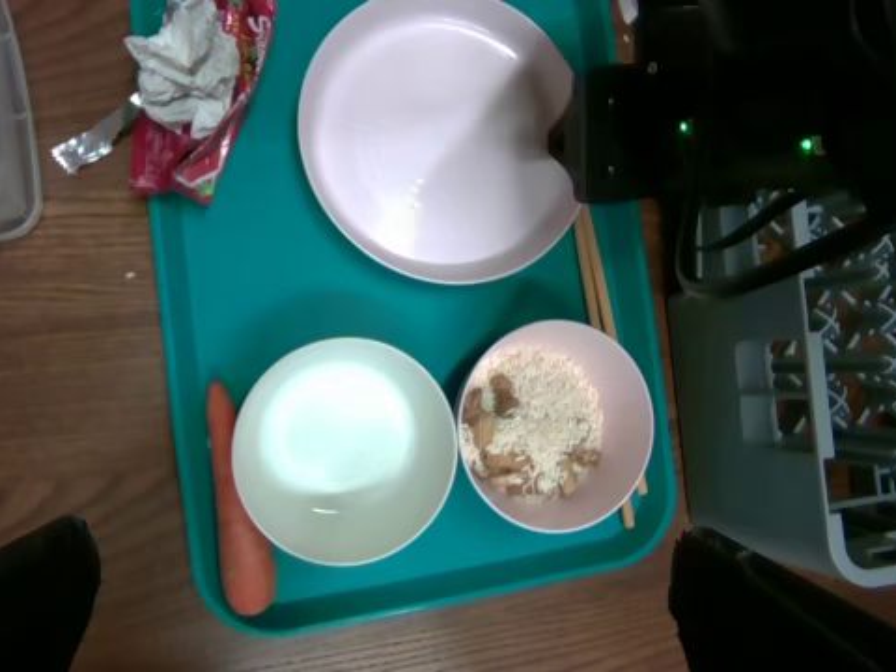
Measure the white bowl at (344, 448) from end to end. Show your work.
Physical span ~ 11.9 cm
Edges: (345, 338), (345, 564)
Span in pixels = 564 - 338 = 226 px
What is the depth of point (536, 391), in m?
0.368
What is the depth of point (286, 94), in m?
0.372
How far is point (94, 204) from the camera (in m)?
0.351
